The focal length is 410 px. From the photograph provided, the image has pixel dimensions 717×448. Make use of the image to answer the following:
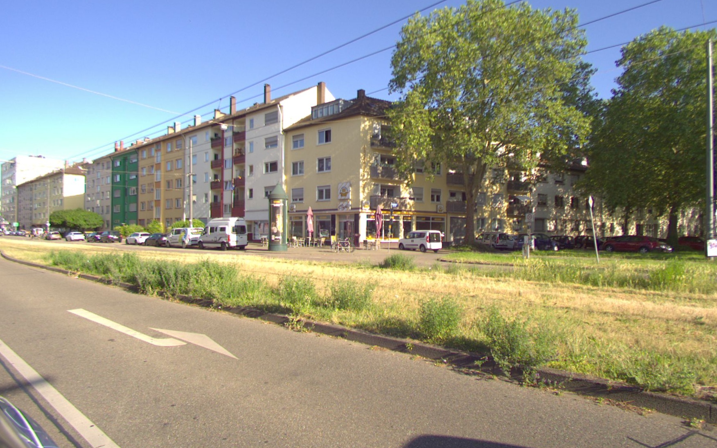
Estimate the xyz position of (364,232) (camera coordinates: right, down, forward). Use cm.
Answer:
(57, 79, 3862)

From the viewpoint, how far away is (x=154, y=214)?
65359 millimetres

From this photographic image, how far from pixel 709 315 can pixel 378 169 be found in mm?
32963

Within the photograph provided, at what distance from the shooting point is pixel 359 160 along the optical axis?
38.6 m

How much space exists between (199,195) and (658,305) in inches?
2223

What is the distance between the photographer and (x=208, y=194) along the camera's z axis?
181 feet

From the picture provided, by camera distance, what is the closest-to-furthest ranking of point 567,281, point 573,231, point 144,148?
point 567,281 → point 573,231 → point 144,148

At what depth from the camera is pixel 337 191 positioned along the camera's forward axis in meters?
40.3

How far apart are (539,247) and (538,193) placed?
23.2 m

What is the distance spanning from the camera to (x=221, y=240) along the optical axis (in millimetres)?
35391

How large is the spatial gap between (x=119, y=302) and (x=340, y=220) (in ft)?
115

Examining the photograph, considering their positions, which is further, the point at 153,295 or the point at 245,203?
the point at 245,203

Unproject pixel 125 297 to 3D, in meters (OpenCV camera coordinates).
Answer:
(-5.11, 1.57, 8.86)

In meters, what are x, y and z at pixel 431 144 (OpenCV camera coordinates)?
(6.41, -6.76, 36.00)

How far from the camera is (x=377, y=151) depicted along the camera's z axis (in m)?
39.5

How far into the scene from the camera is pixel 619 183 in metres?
33.4

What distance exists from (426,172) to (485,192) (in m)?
14.7

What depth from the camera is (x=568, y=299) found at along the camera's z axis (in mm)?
8127

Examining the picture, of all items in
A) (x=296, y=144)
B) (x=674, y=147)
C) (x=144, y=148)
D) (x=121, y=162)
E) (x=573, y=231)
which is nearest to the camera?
(x=674, y=147)

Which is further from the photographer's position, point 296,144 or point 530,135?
point 296,144

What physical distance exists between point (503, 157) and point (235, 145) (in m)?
32.3

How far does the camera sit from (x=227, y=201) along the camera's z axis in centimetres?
5233

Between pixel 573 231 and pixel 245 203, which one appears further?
pixel 573 231
